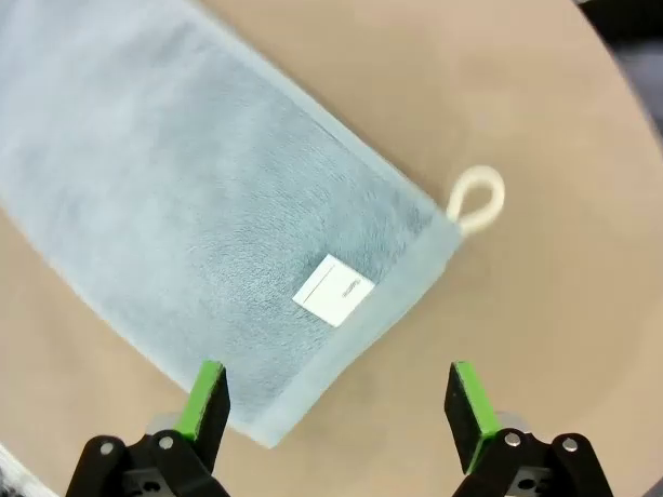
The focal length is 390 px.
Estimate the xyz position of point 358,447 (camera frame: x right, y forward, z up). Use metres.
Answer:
(0.018, 0.238, -0.133)

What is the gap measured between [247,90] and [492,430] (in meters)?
0.18

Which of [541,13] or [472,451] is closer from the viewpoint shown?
[472,451]

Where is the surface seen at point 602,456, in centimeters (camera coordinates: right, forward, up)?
(24.0, 25.2, -18.3)

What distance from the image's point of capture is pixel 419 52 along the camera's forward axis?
0.18 meters

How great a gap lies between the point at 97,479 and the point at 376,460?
21.3 centimetres

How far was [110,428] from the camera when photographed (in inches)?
9.39

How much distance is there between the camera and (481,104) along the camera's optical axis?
0.19 meters

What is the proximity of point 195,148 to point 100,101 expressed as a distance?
68 millimetres

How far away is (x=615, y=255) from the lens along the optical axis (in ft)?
0.68

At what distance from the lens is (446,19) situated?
0.581ft

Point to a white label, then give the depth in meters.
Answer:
(333, 290), 0.210 meters

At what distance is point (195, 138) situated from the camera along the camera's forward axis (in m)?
0.19

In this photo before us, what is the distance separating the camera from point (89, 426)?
23.9 centimetres

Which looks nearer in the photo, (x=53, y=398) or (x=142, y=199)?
(x=142, y=199)

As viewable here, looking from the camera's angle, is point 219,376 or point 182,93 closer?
point 219,376

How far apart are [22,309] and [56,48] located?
0.18 meters

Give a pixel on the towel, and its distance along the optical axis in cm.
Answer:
[196,197], 19.8 cm

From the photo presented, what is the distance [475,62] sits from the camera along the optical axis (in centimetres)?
18.2
